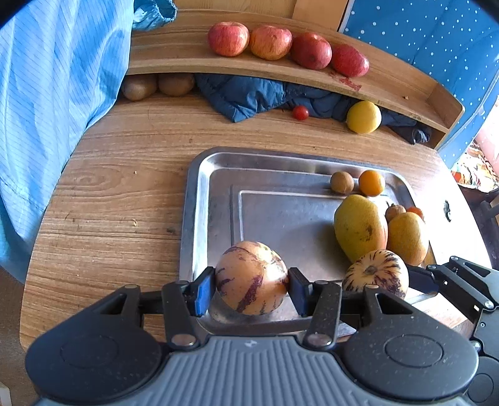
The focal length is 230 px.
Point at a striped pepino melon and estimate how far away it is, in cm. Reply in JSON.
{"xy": [251, 277], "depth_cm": 12.5}
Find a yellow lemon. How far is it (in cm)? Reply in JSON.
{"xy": [364, 117], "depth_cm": 31.2}
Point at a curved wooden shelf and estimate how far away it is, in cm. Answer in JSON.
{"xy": [175, 59], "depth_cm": 26.5}
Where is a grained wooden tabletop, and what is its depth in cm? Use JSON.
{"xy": [118, 194], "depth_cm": 21.3}
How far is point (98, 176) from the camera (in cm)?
22.0
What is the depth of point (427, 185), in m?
0.32
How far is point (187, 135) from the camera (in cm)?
27.3
